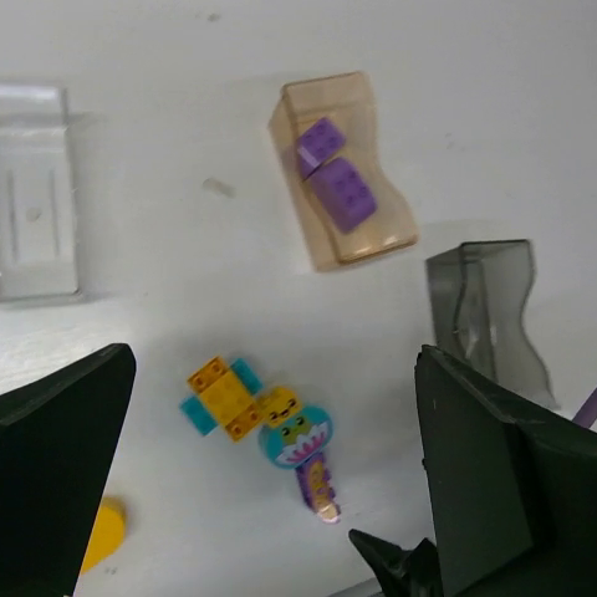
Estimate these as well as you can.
Compared with the jaws, the teal-blue lego located at (192, 407) is off to the left.
Laterally, the purple lego located at (316, 146) lies away from the gripper tips by 3 cm to the right.
Projected onto the approach axis, the distance from the fingertips to the purple lego located at (316, 146) comes to 32 cm.
In the pointing direction, the distance still to close between the jaws and the teal-blue lego located at (192, 407) is 10 cm.
